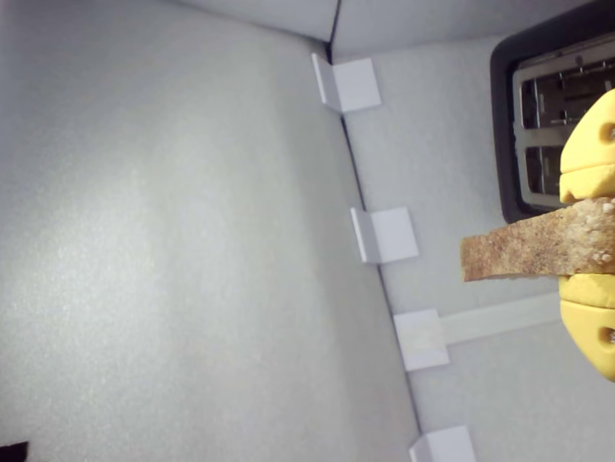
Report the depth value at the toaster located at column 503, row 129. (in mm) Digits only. 617
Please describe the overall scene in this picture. Yellow gripper fingers on the right hold a brown slice of bread, seen from its edge, near a dark-rimmed toaster with metal slots. The surroundings are plain grey surfaces, with a row of small white brackets along the seam between two of them. A pale strip runs across the surface below the bread.
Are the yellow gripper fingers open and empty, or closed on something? Closed on something
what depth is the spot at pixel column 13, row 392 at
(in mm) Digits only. 388
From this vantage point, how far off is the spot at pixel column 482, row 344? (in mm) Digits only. 662
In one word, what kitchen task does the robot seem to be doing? Toasting
